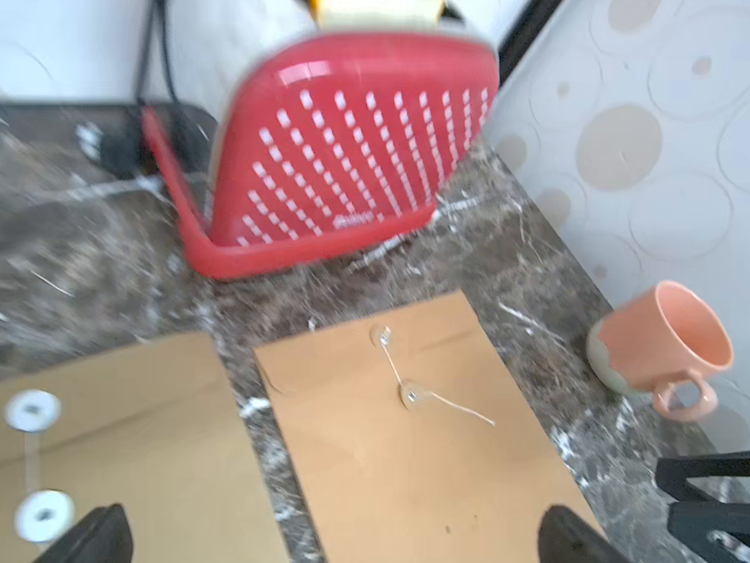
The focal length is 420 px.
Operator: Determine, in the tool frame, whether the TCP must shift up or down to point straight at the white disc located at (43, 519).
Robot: down
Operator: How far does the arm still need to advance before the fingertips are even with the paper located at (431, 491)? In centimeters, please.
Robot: 16.3
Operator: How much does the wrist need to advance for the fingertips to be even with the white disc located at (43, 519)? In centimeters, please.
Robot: 9.6
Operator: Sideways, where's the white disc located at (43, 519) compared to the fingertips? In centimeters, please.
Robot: 16.4 to the left
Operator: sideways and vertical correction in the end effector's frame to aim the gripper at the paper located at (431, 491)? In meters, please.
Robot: 0.080 to the right, 0.187 down
